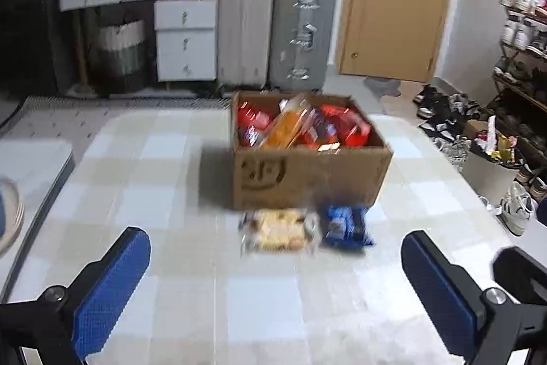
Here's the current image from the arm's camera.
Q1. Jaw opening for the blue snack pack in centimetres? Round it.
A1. 6 cm.

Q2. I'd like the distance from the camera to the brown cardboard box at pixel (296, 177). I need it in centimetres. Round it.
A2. 40 cm.

